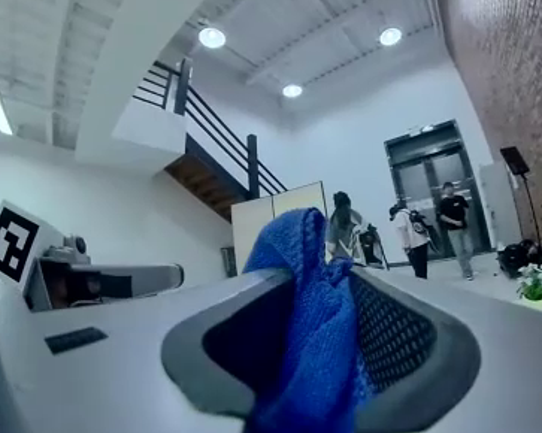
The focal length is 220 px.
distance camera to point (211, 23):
3.73 meters.
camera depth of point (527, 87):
1.07 meters.
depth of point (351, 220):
2.14 meters.
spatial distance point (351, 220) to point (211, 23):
4.88 meters.
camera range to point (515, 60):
1.05 meters.
